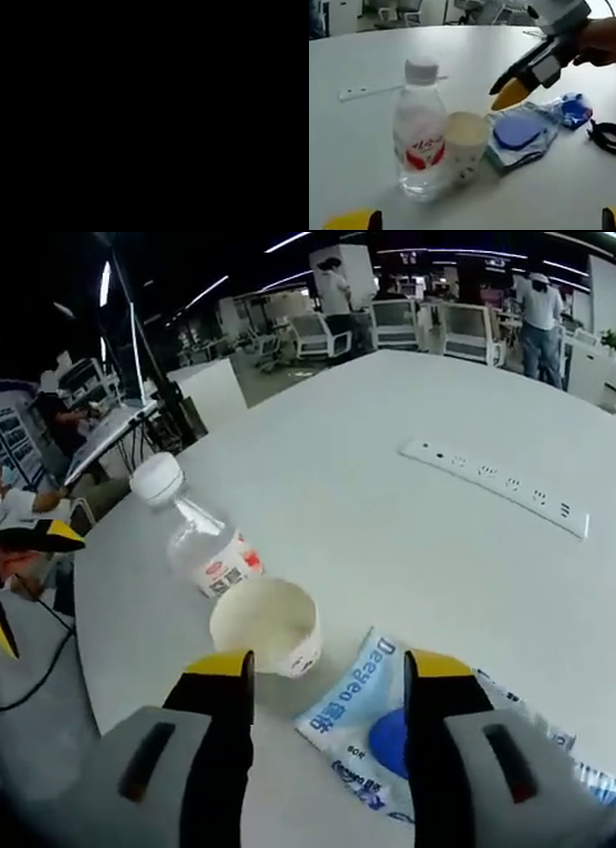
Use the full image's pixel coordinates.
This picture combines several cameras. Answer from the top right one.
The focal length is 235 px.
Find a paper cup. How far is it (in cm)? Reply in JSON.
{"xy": [466, 145], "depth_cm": 26.3}
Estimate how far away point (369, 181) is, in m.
0.28
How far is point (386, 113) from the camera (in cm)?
42.2
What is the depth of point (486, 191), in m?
0.31
